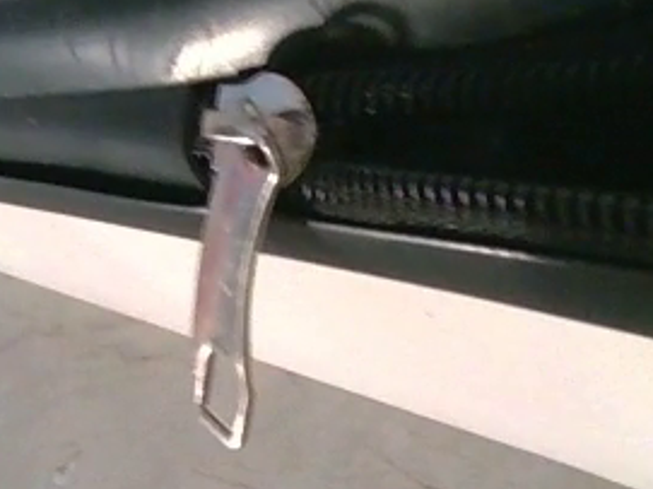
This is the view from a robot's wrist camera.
direct distance the spot at pixel (x=133, y=174)–the spot at pixel (x=509, y=167) (cm):
5.2
3D distance between the spot at pixel (x=526, y=32) and the spot at pixel (x=389, y=184) (cm):
1.9
sensor-to-spot at pixel (x=68, y=348) distance (cm):
27.6
straight-line distance the spot at pixel (x=68, y=348) to the spot at pixel (x=524, y=71) (cm):
22.0
range to the spot at pixel (x=389, y=184) (cm):
9.1
the spot at pixel (x=133, y=174) observed depth (cm):
11.9
